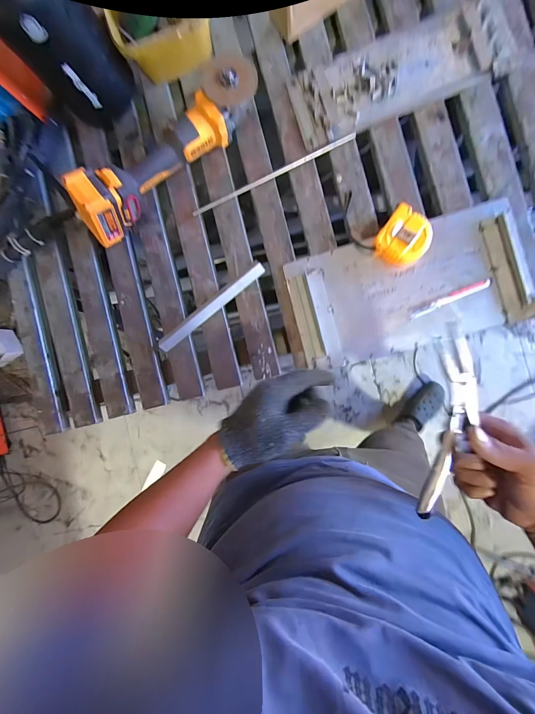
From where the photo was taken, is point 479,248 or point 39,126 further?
point 39,126

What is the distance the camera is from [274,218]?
1.840 feet

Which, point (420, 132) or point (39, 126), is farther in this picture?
point (39, 126)

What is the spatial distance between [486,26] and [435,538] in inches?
29.58

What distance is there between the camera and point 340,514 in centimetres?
32.1

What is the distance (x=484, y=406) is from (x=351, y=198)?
1206mm

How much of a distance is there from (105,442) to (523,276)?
170.0cm

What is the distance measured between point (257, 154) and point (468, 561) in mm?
659

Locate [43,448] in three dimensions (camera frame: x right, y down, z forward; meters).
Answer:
(-1.110, 0.455, 1.549)

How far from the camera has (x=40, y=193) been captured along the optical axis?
0.615m

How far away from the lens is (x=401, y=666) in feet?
0.702

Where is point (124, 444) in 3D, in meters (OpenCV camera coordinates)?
(-0.709, 0.431, 1.544)

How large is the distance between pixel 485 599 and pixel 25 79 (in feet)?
3.249

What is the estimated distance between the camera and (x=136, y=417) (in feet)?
4.920

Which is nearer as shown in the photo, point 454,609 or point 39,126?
point 454,609

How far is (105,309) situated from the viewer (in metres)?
0.616

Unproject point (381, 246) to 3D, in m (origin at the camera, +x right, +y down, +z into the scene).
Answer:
(0.183, -0.178, 0.502)

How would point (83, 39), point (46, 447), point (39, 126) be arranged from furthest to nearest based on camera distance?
1. point (46, 447)
2. point (39, 126)
3. point (83, 39)

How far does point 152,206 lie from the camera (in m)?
0.590

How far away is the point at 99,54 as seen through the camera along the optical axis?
492 millimetres

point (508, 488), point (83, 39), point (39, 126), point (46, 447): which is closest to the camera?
point (508, 488)

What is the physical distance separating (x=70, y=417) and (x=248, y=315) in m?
0.428

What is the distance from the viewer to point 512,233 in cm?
49.6
